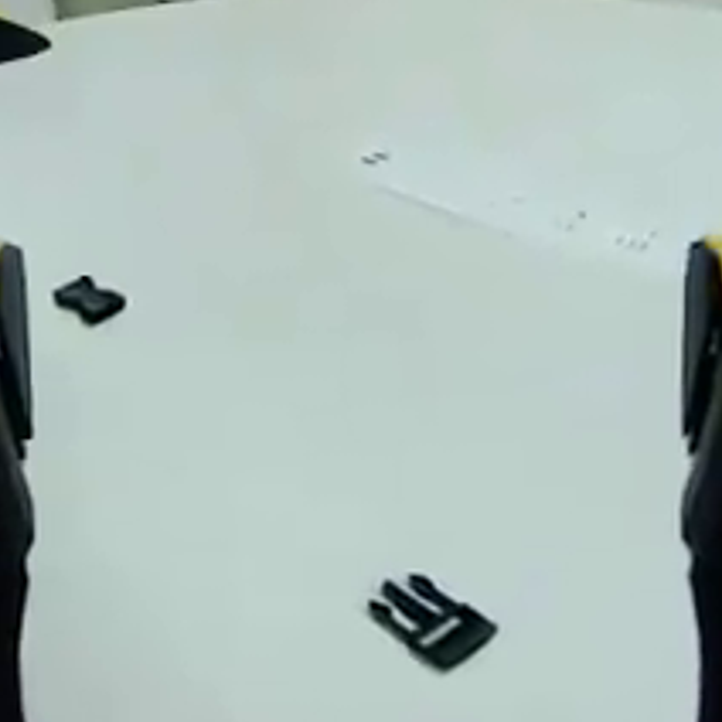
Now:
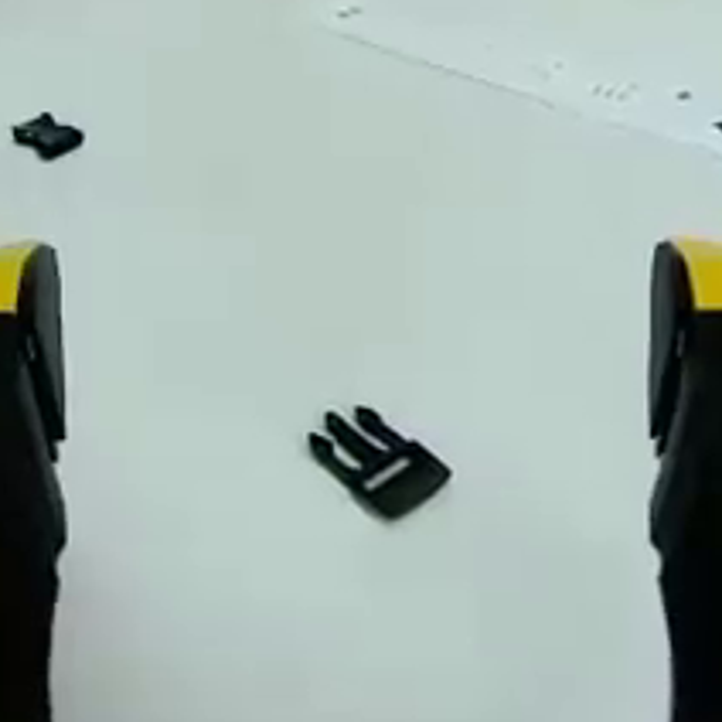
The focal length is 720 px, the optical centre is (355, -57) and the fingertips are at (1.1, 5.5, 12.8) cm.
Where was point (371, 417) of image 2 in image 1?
[424, 583]
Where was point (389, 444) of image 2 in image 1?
[442, 606]
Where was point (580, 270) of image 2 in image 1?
[608, 430]
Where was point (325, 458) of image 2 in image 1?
[383, 620]
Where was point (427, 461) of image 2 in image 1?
[475, 620]
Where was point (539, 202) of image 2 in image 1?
[568, 362]
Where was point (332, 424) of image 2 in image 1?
[389, 591]
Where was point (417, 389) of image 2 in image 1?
[463, 554]
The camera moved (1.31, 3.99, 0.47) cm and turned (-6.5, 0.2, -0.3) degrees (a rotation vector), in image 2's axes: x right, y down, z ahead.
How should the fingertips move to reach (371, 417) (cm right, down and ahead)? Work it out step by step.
Same point in image 1: (424, 583)
Lens distortion: too large to triangulate
Estimated depth ≈ 15.0 cm
Right of the camera ≈ 0.4 cm
Down from the camera ≈ 11.7 cm
Offset = (right, down, depth) − fingertips = (0.4, 11.7, 15.0) − (1.1, 5.5, 12.8) = (-0.7, 6.2, 2.2) cm
Is that point where the fingertips would close? no
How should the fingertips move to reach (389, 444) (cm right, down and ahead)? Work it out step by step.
Same point in image 1: (442, 606)
Lens distortion: too large to triangulate
Estimated depth ≈ 14.2 cm
Right of the camera ≈ 0.8 cm
Down from the camera ≈ 12.0 cm
Offset = (right, down, depth) − fingertips = (0.8, 12.0, 14.2) − (1.1, 5.5, 12.8) = (-0.3, 6.5, 1.4) cm
Is that point where the fingertips would close? no
